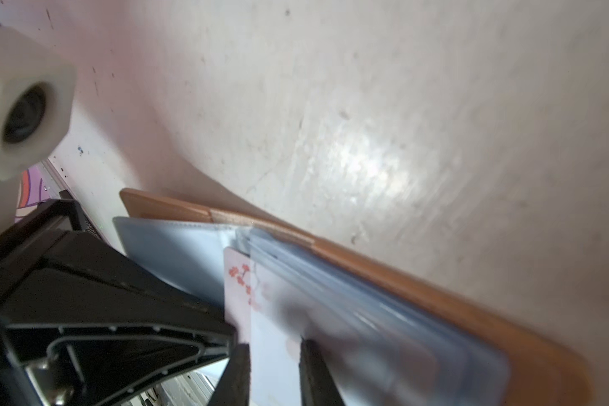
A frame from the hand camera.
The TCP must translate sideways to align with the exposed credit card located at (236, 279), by 0.7 inches left.
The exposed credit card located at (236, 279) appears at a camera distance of 4.5 inches.
